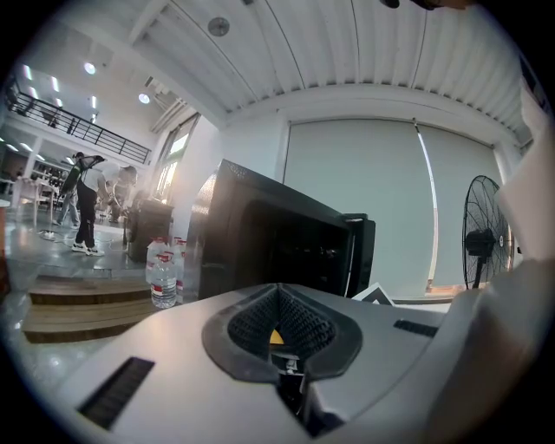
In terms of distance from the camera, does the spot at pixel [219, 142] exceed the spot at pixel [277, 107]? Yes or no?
yes
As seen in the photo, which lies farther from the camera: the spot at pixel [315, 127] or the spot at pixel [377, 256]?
The spot at pixel [315, 127], by depth.
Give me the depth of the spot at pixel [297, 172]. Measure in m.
1.62 m.
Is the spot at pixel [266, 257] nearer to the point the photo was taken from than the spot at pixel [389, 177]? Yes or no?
yes
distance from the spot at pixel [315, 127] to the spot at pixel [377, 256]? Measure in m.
approx 1.85 m
